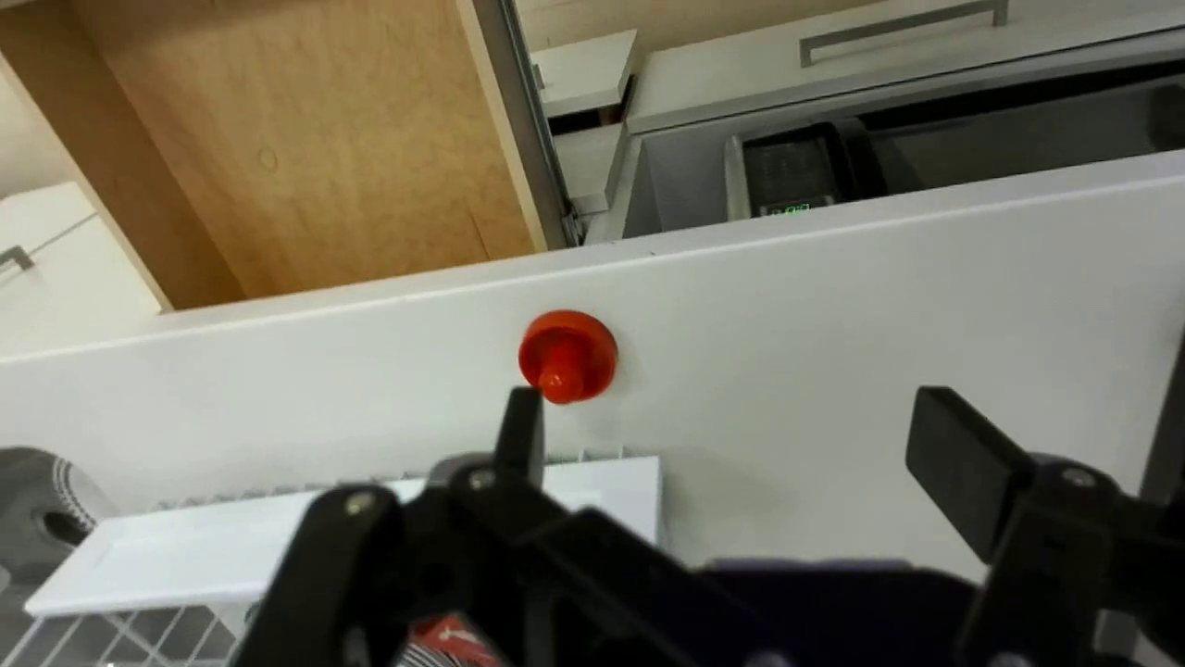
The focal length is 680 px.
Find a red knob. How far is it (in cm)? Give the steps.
Position in the image: (569, 346)
Endpoints: (518, 357), (616, 357)
Span in pixels = 616 − 518 = 98 px
True span ≈ 7.5 cm
Distance from the camera = focal length × true span ÷ span in pixels = 680 × 7.5 ÷ 98 = 52.0 cm
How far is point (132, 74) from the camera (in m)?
0.615
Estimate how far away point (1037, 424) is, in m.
0.530
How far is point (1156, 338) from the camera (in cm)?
47.6
